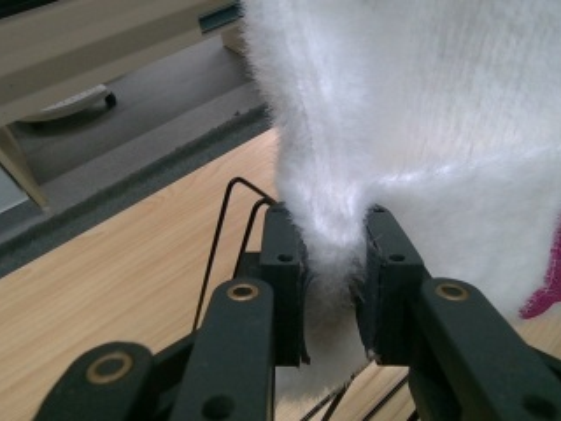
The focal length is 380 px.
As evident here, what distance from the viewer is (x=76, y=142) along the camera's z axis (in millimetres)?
1587

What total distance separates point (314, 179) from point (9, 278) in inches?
18.19

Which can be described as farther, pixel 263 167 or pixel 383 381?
pixel 263 167

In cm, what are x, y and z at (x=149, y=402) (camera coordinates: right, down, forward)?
(-2.0, 2.9, 5.8)

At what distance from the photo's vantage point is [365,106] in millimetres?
90

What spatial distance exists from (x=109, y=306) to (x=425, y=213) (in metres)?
0.357

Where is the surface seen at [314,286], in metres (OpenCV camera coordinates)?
(0.008, 0.018, 0.092)

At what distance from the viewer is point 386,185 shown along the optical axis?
0.336 ft

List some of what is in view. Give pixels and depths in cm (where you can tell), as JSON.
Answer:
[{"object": "white beanie", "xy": [456, 132], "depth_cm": 10.7}, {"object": "wire rack", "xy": [221, 223]}]

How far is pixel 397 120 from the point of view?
0.097 m

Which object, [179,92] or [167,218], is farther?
[179,92]

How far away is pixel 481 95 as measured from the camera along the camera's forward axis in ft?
0.340

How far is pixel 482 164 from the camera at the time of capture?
0.114 metres

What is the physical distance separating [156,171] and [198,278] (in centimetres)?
112.0

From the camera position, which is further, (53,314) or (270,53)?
(53,314)

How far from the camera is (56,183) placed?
4.680 feet

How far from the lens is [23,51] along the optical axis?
1078 millimetres

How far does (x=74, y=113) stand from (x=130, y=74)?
0.362 metres
